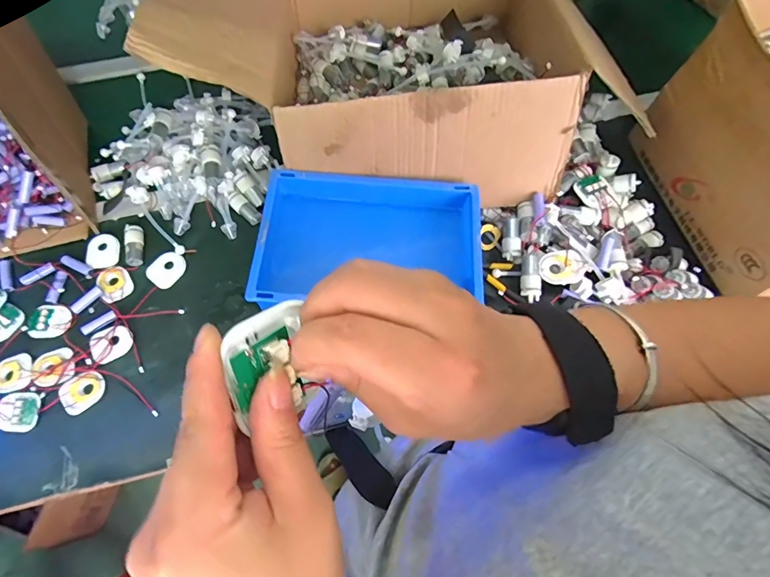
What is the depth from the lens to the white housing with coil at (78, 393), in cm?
57.7
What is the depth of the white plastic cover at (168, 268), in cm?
65.4
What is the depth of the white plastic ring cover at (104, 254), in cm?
66.6
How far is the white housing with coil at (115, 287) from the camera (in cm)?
64.1
